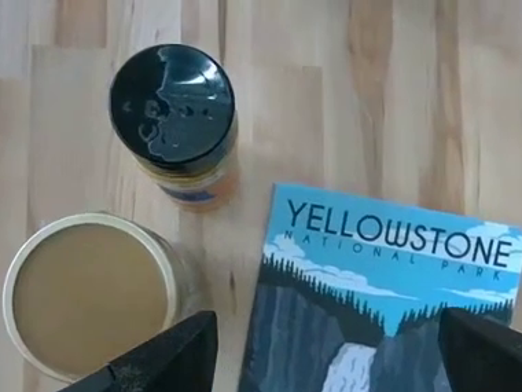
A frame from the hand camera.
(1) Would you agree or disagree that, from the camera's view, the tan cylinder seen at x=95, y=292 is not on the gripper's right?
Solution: agree
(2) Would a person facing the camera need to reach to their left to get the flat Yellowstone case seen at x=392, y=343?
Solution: yes
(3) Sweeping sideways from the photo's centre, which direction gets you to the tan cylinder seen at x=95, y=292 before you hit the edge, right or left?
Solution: left
